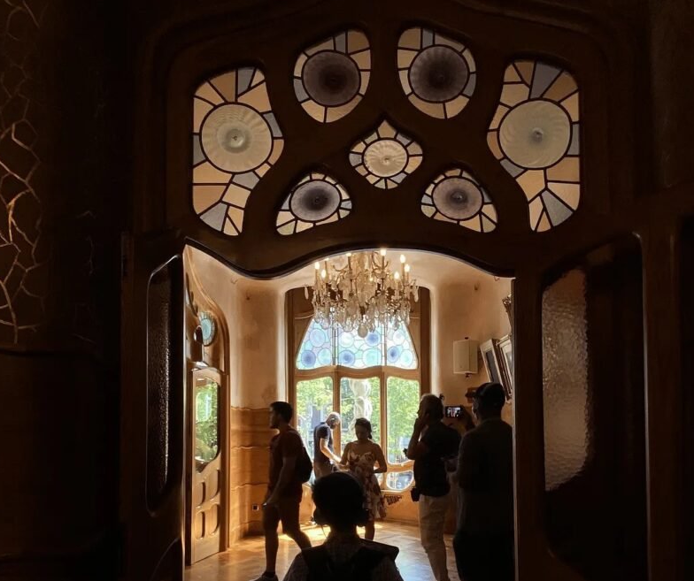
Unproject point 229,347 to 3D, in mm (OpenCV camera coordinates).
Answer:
(-1239, 600, 8017)

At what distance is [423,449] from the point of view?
4.67 metres

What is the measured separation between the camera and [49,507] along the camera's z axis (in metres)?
2.53

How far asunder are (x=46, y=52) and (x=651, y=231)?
6.91ft

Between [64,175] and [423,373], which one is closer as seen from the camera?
[64,175]

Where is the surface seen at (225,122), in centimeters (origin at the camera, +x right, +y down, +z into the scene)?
(-49, -68, 307)

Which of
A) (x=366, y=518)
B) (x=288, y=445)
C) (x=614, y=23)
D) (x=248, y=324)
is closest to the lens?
(x=366, y=518)

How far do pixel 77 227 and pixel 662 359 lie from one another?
198cm

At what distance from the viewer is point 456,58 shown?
3021 mm

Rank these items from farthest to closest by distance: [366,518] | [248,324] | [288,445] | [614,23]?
[248,324]
[288,445]
[614,23]
[366,518]

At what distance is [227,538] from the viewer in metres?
7.36

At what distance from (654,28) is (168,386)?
2.27 m

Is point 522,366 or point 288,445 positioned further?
point 288,445

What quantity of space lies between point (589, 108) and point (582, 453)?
1279mm

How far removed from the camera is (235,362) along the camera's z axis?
847 centimetres

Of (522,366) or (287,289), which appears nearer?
(522,366)

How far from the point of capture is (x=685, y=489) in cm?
197

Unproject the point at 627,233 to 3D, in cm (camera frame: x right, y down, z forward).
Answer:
(83, -17, 221)

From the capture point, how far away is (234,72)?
3.13 meters

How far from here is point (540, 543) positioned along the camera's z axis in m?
2.48

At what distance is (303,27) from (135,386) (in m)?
1.58

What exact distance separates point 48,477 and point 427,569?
4315 mm

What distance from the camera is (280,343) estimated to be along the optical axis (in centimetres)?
916
